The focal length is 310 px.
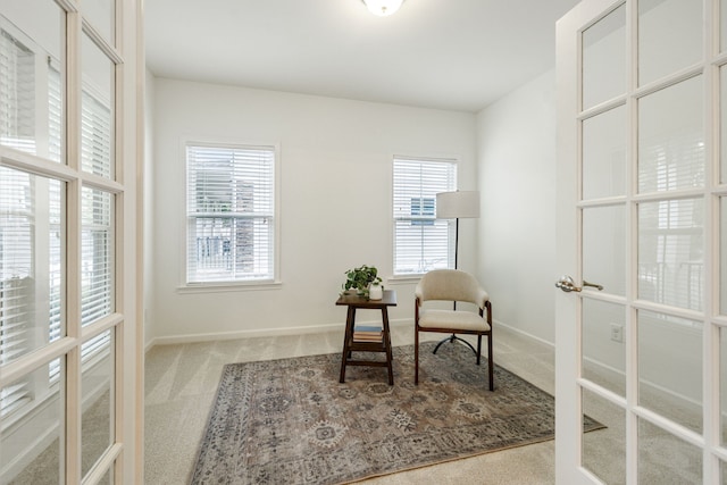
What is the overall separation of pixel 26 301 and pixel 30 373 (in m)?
0.13

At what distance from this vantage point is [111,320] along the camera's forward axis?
2.62 ft

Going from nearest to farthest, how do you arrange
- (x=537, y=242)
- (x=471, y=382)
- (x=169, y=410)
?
(x=169, y=410), (x=471, y=382), (x=537, y=242)

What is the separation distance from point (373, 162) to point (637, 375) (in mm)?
3130

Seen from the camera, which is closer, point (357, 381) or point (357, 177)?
point (357, 381)

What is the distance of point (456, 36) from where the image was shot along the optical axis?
251 centimetres

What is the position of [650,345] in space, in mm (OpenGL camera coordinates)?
(928, -334, -1007)

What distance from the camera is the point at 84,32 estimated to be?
71 cm

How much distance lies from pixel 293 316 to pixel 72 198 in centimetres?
299

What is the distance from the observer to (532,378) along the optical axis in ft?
8.10

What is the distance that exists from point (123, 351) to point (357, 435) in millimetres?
1346

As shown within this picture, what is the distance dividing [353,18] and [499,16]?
1.06 meters

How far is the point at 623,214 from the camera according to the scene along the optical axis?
1083 millimetres

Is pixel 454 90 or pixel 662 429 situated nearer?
pixel 662 429

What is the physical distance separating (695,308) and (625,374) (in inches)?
12.4

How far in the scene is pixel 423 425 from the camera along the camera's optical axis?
1847 millimetres

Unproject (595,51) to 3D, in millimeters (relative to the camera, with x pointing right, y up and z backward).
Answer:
(869, 714, -1165)

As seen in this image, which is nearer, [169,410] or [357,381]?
[169,410]

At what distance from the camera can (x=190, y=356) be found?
2895mm

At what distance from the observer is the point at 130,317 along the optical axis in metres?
0.89

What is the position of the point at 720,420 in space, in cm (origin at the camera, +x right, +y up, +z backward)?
(97, -48, -85)

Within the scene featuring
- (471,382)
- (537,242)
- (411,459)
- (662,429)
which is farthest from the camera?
(537,242)

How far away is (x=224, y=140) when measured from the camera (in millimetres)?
3275
